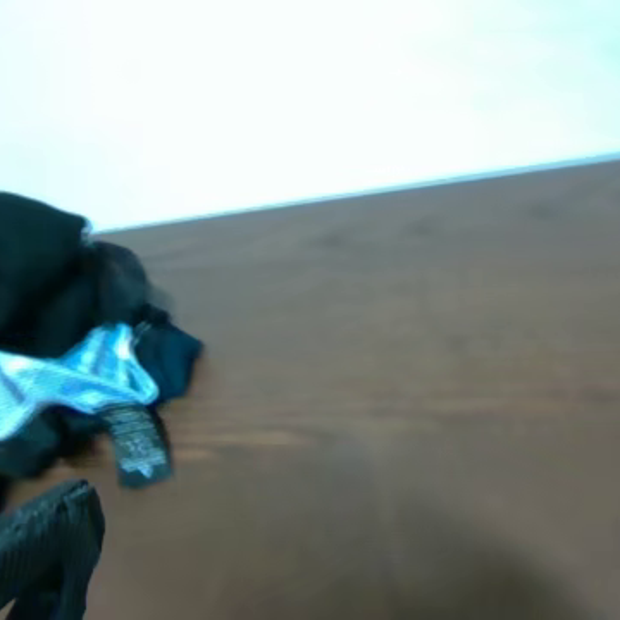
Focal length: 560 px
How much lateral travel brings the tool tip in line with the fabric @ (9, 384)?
left by 19.1 cm
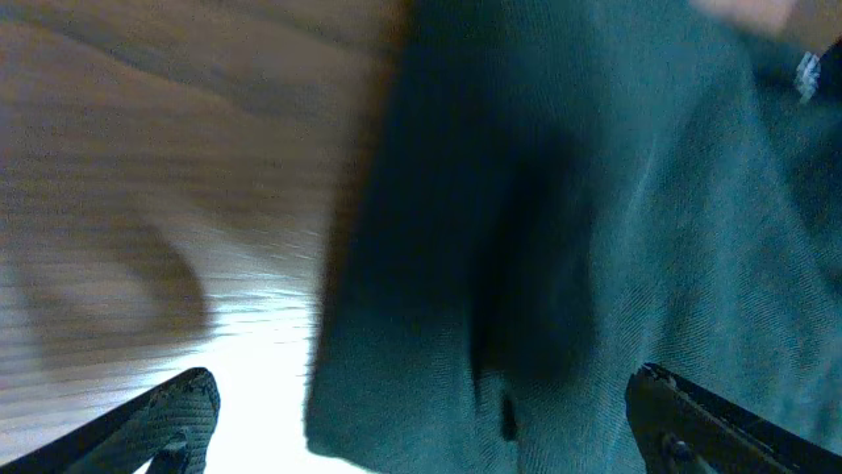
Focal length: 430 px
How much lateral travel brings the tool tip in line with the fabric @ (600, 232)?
right by 6.1 cm
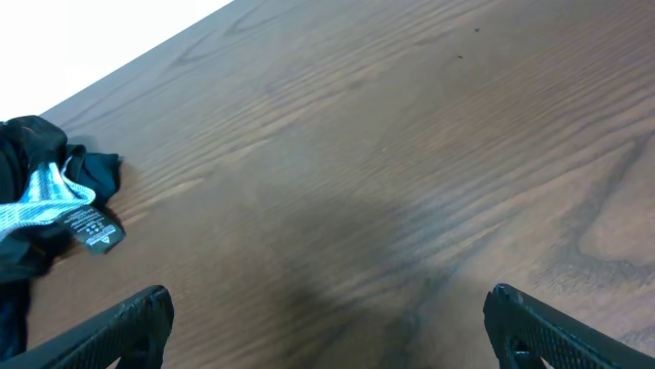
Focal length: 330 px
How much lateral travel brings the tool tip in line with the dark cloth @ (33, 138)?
left by 29.2 cm
